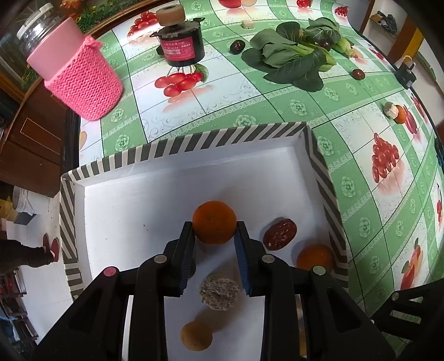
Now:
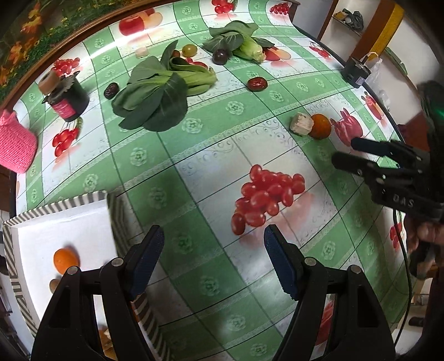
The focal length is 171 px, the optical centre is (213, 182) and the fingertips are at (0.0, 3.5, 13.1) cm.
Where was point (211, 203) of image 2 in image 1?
[360, 156]
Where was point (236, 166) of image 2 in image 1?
[366, 131]
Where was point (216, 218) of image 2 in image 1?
[364, 168]
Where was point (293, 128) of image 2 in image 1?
[387, 112]
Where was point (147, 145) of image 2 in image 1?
[302, 100]
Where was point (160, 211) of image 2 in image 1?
[330, 157]
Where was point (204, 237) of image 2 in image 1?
[361, 182]
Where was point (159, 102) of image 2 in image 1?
[310, 67]
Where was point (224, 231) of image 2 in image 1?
[370, 179]
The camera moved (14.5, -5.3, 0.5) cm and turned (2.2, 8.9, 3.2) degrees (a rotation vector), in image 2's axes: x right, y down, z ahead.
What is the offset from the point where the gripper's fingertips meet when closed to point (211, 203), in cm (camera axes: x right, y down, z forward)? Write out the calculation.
Same point in image 1: (360, 156)
Lens distortion: too large to triangulate
Estimated depth ≈ 16.1 cm
Right of the camera = (x - centre x) · depth / focal length = (211 - 213) · 16.1 / 171 = -0.2 cm
Down from the camera = (y - centre y) · depth / focal length = (203 - 182) · 16.1 / 171 = 2.0 cm
From the fingertips = (right, down, depth) - fingertips = (-0.2, 2.0, 16.1) - (0.0, 3.5, 13.1) = (-0.2, -1.5, 3.0) cm
Between the fingers? no
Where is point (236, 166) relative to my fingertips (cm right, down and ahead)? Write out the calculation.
Same point in image 1: (366, 131)
Lens distortion: too large to triangulate
Estimated depth ≈ 17.3 cm
Right of the camera = (x - centre x) · depth / focal length = (236 - 213) · 17.3 / 171 = 2.3 cm
Down from the camera = (y - centre y) · depth / focal length = (166 - 182) · 17.3 / 171 = -1.6 cm
From the fingertips = (right, down, depth) - fingertips = (2.3, -1.6, 17.3) - (0.0, 3.5, 13.1) = (2.3, -5.1, 4.2) cm
Between the fingers? no
